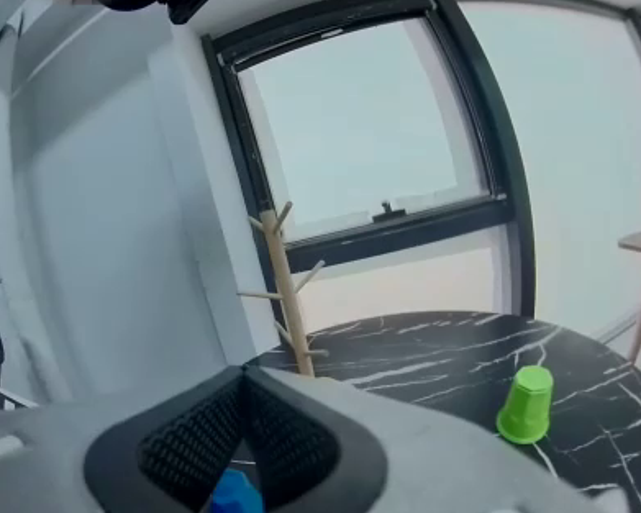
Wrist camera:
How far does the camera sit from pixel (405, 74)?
Approx. 0.813 meters.
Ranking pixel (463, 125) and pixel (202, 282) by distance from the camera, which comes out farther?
Pixel (463, 125).
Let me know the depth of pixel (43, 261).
Approx. 0.561 meters.
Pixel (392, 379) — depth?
Approx. 0.446 meters.
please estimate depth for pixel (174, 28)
Approx. 0.451 meters.
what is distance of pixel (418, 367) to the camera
Approx. 0.461 meters.
